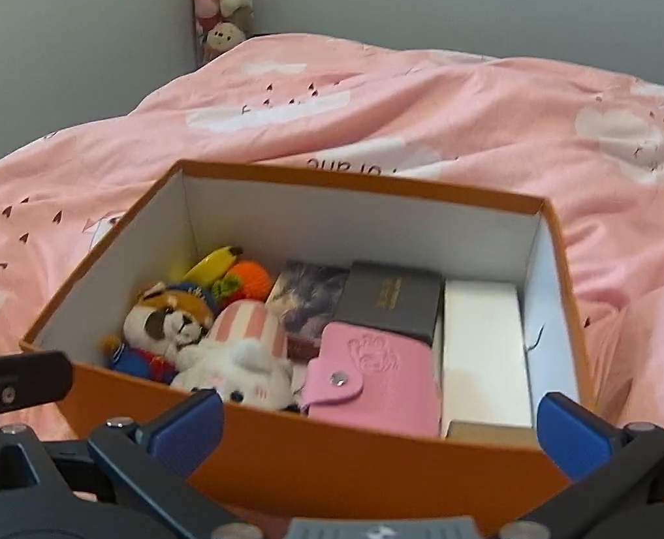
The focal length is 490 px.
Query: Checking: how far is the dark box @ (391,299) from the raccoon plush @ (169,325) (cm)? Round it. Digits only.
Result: 16
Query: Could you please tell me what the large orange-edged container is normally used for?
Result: It is normally used for storing or carrying things.
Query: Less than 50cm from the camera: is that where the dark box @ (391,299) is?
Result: Yes
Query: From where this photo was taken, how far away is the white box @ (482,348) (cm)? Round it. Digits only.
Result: 33
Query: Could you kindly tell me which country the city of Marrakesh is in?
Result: Morocco
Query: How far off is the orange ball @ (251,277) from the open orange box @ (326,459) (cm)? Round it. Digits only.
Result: 20
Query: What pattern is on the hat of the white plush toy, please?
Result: The hat has pink and white stripes.
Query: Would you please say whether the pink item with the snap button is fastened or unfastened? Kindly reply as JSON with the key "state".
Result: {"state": "fastened"}
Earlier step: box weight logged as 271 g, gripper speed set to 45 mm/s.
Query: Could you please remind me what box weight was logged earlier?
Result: The box weight was logged as 271 g.
